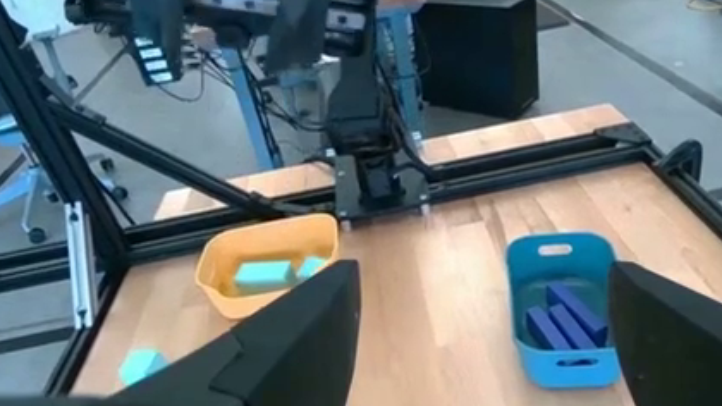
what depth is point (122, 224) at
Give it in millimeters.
807 mm.

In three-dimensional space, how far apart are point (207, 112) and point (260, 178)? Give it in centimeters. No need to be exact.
246 cm.

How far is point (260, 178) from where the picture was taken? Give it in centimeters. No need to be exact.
90 cm.

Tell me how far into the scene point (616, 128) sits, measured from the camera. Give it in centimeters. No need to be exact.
78 cm.

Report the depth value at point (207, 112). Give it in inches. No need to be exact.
127 in.

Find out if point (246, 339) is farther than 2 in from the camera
Yes.

